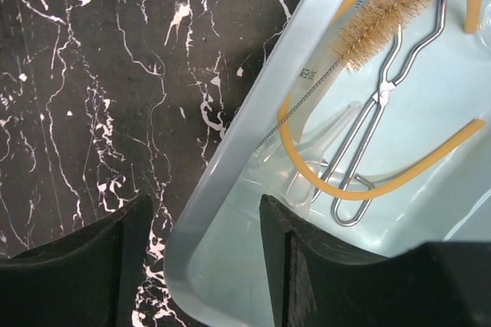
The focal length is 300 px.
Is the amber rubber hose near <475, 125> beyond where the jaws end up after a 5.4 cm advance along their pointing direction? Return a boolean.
true
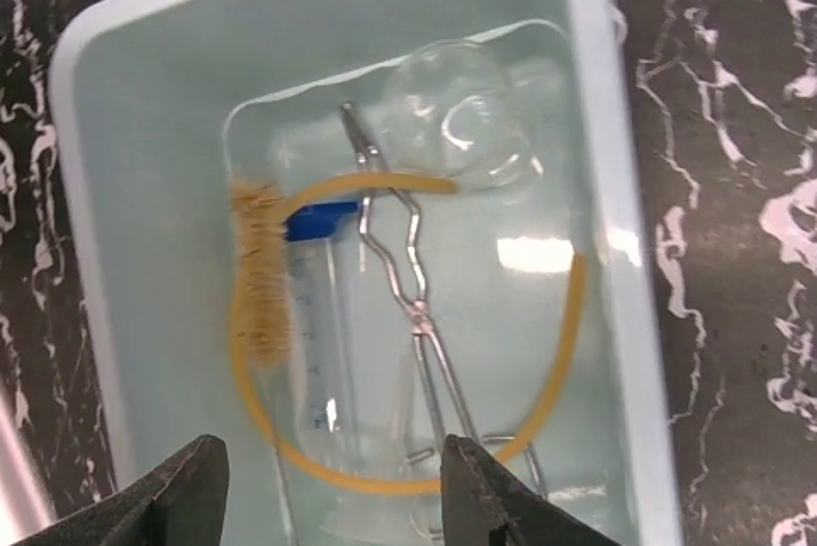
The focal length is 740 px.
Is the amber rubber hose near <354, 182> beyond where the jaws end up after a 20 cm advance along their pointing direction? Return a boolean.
true
